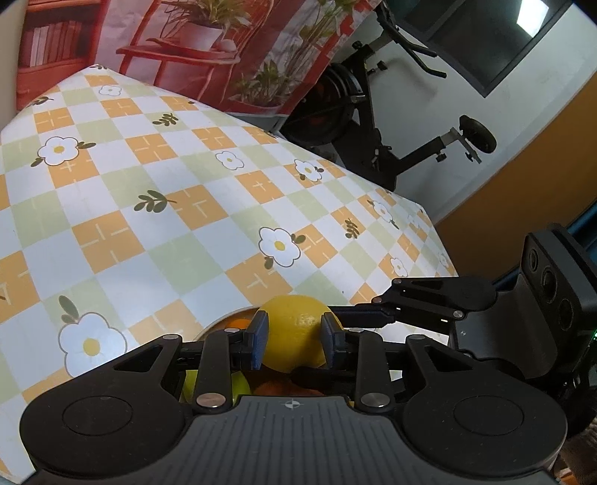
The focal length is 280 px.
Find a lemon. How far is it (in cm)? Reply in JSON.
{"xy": [293, 346], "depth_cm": 16.4}
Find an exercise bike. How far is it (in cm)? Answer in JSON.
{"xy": [322, 118], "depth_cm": 132.8}
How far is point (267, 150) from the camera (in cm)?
44.8
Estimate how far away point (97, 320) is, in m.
0.17
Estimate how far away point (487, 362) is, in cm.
13.0
